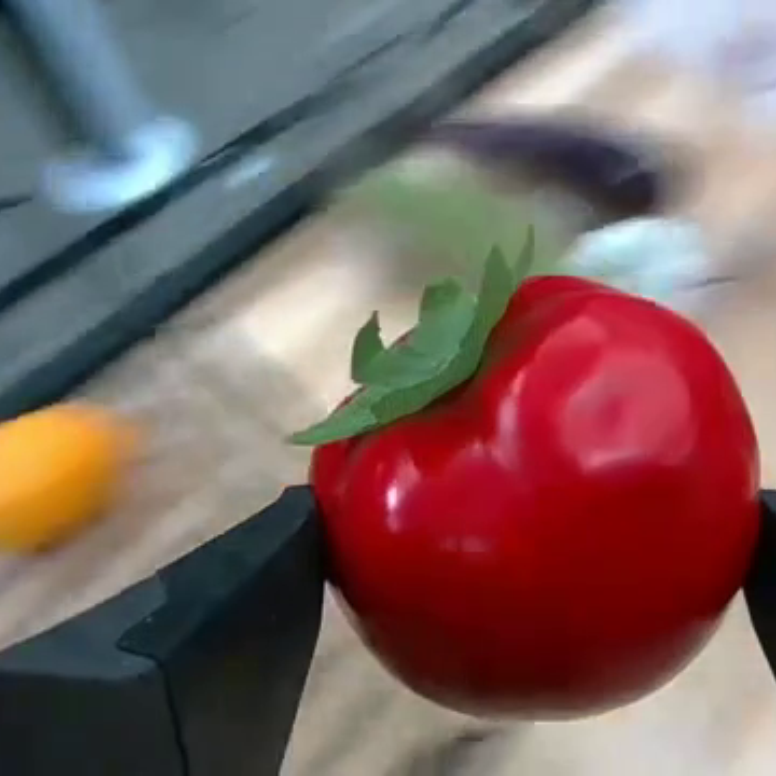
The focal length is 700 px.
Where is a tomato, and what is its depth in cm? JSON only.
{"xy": [539, 514], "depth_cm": 8.0}
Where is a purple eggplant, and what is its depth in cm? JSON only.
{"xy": [574, 154], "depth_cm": 41.1}
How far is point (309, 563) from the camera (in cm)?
9.3
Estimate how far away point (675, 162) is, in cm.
45.7
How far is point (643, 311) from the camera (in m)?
0.09
